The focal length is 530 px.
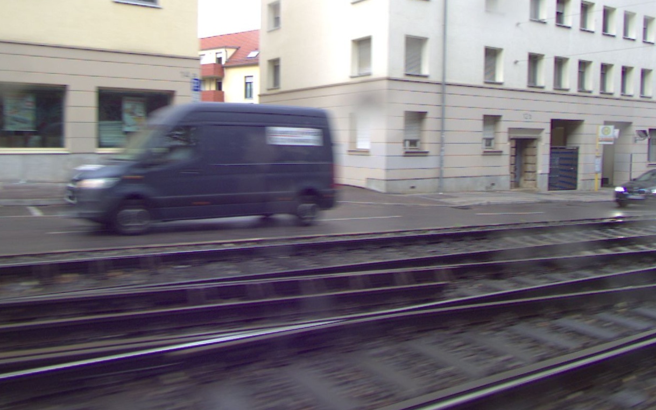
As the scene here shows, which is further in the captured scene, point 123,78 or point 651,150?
point 651,150

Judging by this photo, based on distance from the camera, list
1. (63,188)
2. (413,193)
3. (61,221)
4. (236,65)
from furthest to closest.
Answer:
(236,65), (413,193), (63,188), (61,221)

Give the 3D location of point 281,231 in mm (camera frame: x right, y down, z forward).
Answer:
(-826, 442, 9204)

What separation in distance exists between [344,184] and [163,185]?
435 cm

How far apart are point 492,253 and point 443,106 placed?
49.9 ft

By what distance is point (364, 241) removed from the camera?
8.98m

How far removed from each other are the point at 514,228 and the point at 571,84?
65.9 ft

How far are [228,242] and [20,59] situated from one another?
12.4m

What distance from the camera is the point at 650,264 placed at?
26.6 ft

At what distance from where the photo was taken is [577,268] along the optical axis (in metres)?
8.19

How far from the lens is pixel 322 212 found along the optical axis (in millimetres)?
11906

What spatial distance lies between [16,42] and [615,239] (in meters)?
16.7

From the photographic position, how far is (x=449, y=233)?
34.3ft

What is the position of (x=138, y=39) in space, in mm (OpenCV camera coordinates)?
(-6649, -5556, 17632)

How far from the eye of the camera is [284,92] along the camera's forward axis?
26378mm

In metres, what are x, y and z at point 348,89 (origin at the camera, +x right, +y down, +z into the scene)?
(0.82, -4.72, 22.46)

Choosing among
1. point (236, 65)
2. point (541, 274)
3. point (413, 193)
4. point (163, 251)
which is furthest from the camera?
point (236, 65)

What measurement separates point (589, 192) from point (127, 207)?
22.9m

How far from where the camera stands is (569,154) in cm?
2912

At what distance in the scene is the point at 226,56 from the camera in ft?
182

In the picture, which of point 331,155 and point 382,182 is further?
point 382,182

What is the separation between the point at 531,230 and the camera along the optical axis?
1176cm

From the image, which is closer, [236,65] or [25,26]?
[25,26]
